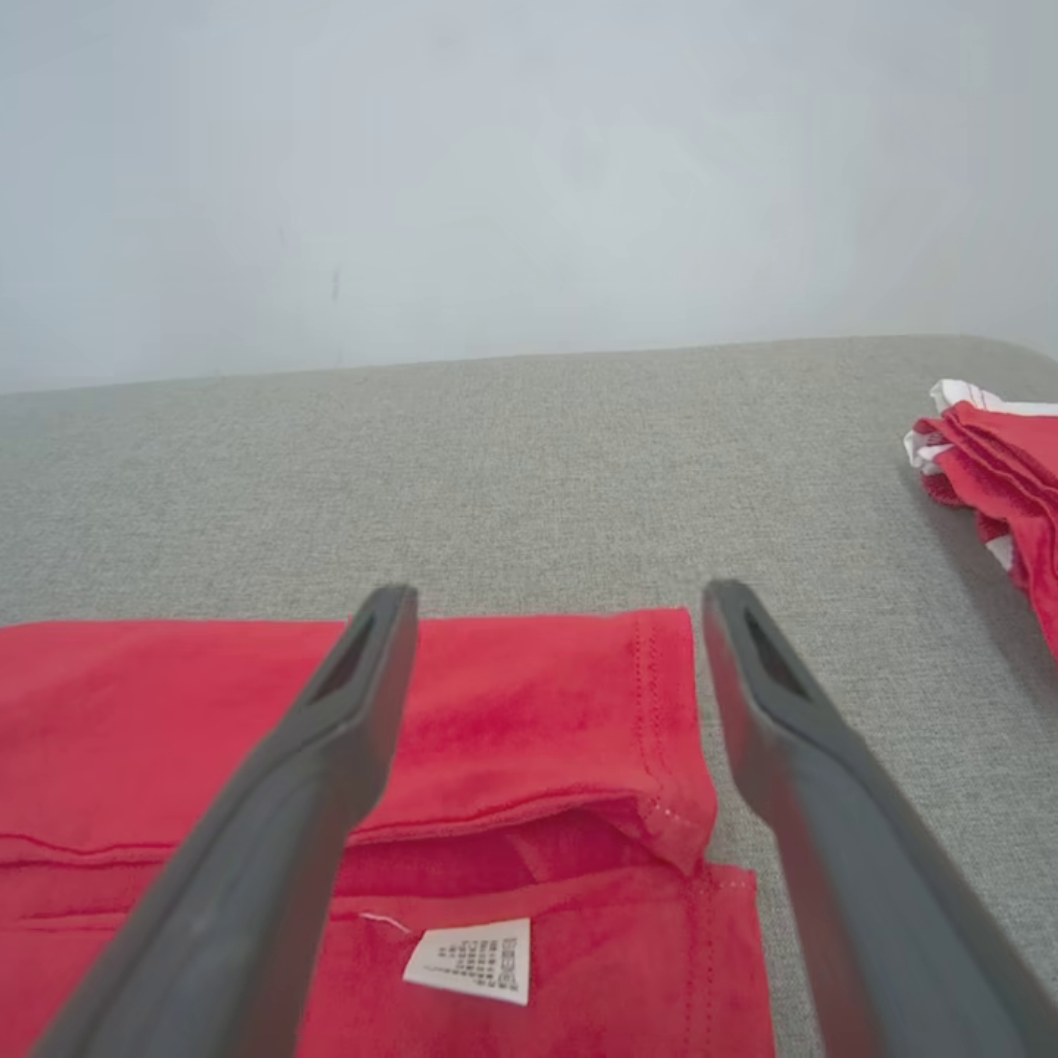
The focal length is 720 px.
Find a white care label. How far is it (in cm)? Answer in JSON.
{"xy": [469, 960], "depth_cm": 16.0}
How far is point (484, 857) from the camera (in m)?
0.185
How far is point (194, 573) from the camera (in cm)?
27.6
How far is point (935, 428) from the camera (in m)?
0.290
